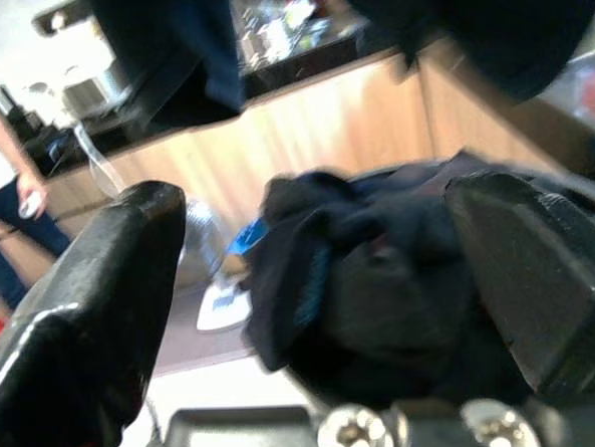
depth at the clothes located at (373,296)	0.218 metres
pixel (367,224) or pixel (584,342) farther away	Pixel (367,224)
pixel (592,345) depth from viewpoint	0.062 metres
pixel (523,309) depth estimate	0.075 metres
